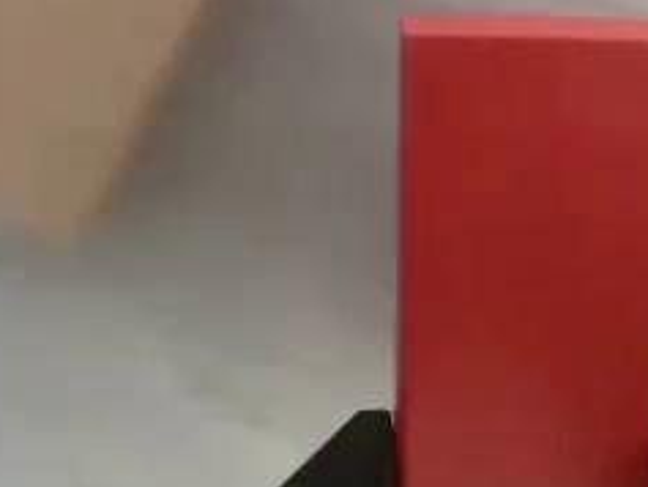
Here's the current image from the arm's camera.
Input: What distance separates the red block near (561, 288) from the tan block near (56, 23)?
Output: 6.7 centimetres
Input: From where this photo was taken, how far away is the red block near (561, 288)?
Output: 8.2 centimetres
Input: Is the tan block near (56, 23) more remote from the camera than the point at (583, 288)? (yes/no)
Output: yes
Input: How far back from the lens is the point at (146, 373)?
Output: 13.8 centimetres
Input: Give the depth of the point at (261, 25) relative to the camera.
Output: 11.8 centimetres
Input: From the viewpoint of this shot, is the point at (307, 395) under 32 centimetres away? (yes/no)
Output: yes
